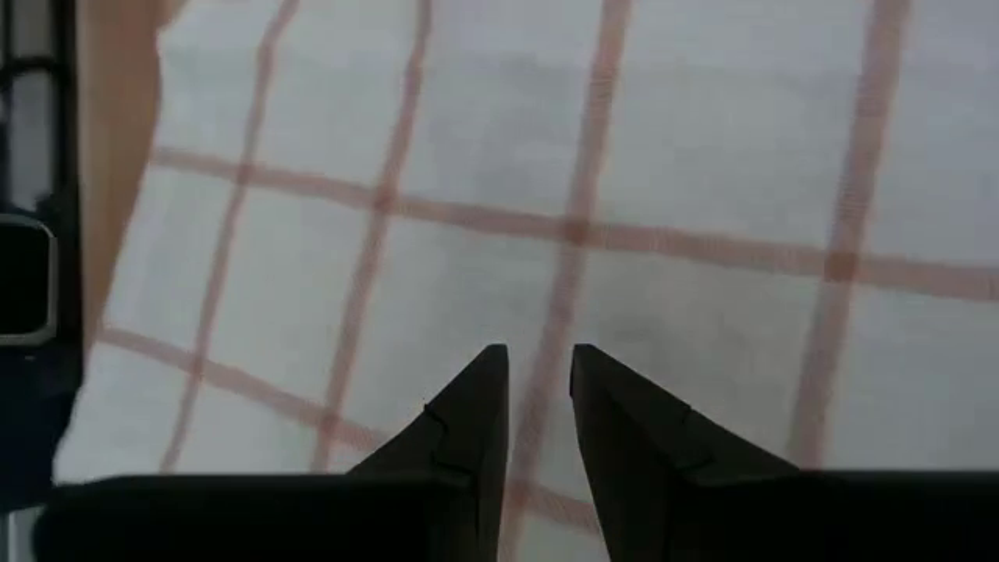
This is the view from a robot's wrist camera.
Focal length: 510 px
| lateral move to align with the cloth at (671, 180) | 1.2 inches to the right |
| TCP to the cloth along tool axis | 1.0 inches |
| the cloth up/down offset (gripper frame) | 1.4 inches up |
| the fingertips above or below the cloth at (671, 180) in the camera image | below |
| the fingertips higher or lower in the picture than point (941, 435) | higher |
